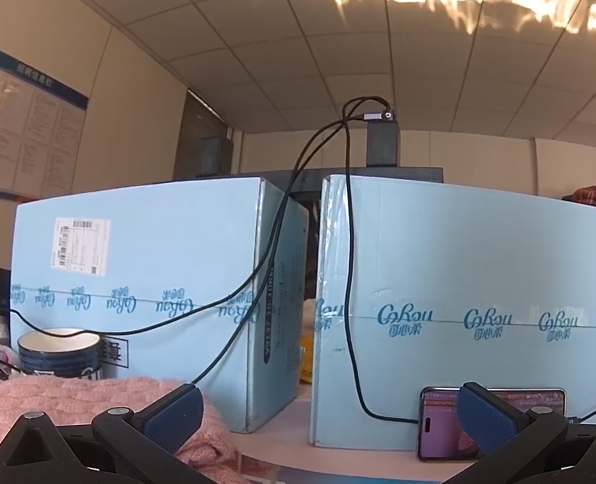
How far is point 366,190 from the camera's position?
1.240 feet

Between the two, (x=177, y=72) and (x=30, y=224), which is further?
(x=177, y=72)

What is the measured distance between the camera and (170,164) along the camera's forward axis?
10.766 ft

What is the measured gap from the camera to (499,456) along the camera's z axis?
0.07m

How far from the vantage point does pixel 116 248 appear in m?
0.46

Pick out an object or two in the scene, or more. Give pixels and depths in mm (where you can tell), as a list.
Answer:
- bowl [60, 353]: 366 mm
- pink cable-knit sweater [68, 411]

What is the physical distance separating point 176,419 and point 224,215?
32.3 cm

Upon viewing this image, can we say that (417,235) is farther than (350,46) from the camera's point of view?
No

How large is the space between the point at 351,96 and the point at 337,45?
0.85 metres

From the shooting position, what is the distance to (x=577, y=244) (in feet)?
1.15

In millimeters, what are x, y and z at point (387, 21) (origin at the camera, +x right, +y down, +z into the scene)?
(558, -1508, 2283)

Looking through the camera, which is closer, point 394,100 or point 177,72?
point 177,72

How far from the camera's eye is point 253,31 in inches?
100.06

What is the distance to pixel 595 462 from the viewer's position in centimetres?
5.4

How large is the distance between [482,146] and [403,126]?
0.89m

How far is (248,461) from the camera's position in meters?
0.30

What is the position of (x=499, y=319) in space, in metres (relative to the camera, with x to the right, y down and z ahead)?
(0.202, 0.074, 0.349)

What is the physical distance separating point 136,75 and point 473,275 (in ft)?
10.07
